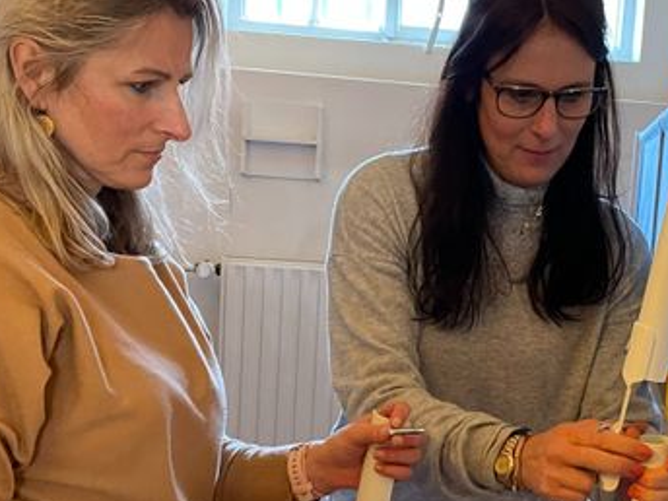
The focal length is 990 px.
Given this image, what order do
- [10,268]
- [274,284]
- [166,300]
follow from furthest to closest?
[274,284]
[166,300]
[10,268]

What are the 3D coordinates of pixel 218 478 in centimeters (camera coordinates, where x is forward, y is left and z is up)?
(104, 12, -24)

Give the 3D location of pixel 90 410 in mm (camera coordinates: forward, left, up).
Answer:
(809, 189, -126)

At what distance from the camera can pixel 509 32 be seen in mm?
1033

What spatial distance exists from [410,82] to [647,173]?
1.02 metres

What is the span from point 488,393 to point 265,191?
136cm

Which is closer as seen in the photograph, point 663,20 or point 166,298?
point 166,298

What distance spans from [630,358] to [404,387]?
0.89 ft

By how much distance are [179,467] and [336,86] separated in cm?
157

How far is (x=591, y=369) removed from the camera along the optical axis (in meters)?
1.10

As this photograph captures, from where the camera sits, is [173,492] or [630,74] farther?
[630,74]

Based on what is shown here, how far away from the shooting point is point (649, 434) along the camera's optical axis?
0.90 m

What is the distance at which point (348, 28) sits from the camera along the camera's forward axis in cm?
256

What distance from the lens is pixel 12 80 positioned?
86 centimetres

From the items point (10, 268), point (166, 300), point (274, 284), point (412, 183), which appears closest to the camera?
point (10, 268)

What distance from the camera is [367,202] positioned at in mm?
1105

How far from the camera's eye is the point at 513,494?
1.07 metres

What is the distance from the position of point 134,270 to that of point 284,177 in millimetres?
1486

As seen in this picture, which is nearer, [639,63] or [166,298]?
[166,298]

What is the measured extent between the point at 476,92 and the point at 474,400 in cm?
35

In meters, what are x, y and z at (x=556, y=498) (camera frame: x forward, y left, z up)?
(0.87, -0.20, -0.22)

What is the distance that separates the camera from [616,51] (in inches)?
98.4

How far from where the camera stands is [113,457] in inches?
32.6
